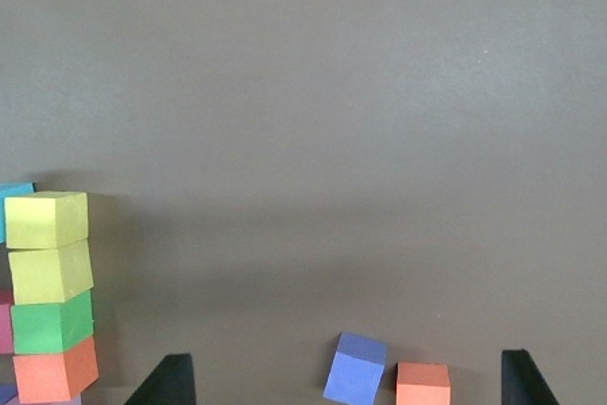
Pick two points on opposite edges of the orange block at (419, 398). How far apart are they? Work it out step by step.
Physical size ≈ 6.1 cm
Edge pixels: (397, 398), (450, 399)
Size in pixels = √((450 − 397)² + (399 − 398)²) = 53 px
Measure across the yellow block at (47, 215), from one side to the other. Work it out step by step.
Physical size ≈ 6.6 cm
Edge pixels: (47, 192), (47, 249)
Size in pixels = 249 − 192 = 57 px
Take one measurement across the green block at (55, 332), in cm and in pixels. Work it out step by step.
Physical size ≈ 5.7 cm
Edge pixels: (49, 303), (59, 351)
Size in pixels = √((59 − 49)² + (351 − 303)²) = 49 px
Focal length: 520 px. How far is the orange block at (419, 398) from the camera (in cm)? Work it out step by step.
Distance = focal length × physical size ÷ size in pixels = 520 × 6.1 ÷ 53 = 59.8 cm
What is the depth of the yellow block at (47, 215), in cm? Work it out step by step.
Distance = focal length × physical size ÷ size in pixels = 520 × 6.6 ÷ 57 = 60.2 cm
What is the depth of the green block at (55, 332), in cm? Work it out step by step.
Distance = focal length × physical size ÷ size in pixels = 520 × 5.7 ÷ 49 = 60.5 cm
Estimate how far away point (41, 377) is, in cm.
60.5
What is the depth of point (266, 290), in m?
0.654
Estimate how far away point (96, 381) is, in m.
0.671
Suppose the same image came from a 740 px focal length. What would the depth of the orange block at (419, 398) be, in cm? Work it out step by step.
Distance = focal length × physical size ÷ size in pixels = 740 × 6.1 ÷ 53 = 85.2 cm
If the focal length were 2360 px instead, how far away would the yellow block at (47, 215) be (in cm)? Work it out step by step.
Distance = focal length × physical size ÷ size in pixels = 2360 × 6.6 ÷ 57 = 273.3 cm
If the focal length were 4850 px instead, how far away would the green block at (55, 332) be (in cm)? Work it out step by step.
Distance = focal length × physical size ÷ size in pixels = 4850 × 5.7 ÷ 49 = 564.2 cm
